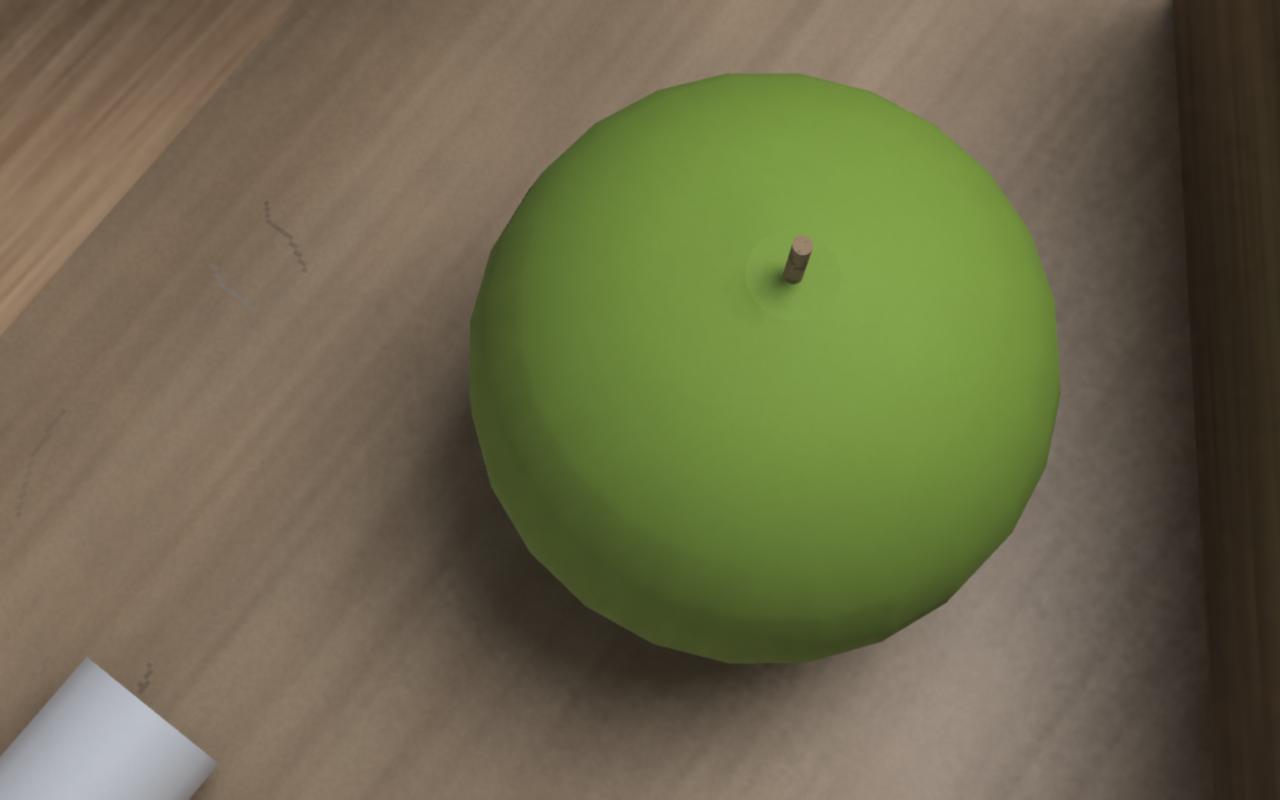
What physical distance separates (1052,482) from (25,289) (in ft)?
0.550

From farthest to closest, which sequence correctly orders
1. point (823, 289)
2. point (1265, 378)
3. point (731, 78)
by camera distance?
point (1265, 378) > point (731, 78) > point (823, 289)

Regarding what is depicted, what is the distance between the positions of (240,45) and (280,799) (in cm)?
12.5

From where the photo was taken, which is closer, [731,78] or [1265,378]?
[731,78]

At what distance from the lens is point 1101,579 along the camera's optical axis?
1.064 feet

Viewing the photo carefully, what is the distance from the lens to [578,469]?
0.261 meters

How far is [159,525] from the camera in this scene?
32.0cm

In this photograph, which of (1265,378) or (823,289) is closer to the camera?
(823,289)

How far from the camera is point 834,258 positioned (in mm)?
256

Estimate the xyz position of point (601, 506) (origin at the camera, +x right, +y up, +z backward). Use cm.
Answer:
(-0.5, -1.4, -26.2)

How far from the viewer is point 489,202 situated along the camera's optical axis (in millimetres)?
338

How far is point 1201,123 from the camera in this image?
1.099 feet

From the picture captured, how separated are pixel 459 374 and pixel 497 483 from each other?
0.052 metres

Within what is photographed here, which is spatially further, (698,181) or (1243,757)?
(1243,757)

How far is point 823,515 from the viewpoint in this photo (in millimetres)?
256

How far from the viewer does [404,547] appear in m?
0.321

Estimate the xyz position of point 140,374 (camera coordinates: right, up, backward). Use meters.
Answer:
(-0.079, 0.004, -0.327)

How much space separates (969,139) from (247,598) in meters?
0.140

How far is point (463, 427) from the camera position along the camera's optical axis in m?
0.327

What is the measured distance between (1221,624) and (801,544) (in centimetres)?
9.1

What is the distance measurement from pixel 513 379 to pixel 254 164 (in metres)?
0.092

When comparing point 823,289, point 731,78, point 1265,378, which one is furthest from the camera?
point 1265,378

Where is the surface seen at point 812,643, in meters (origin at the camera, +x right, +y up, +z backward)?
(0.023, -0.032, -0.273)
